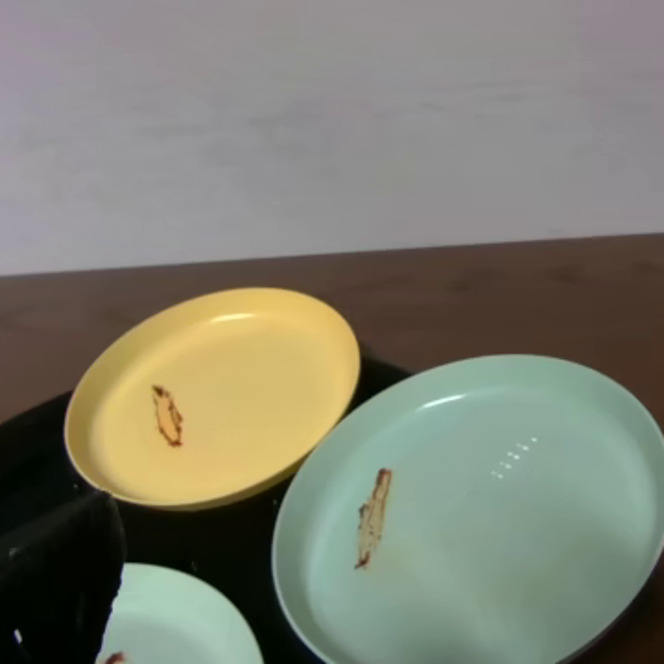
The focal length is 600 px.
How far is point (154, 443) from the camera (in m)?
0.36
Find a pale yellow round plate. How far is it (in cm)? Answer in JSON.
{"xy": [213, 397], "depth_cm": 39.1}
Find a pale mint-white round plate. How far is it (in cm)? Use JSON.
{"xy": [474, 519], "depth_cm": 29.8}
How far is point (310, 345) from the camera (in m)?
0.41
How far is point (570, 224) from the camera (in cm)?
57.1
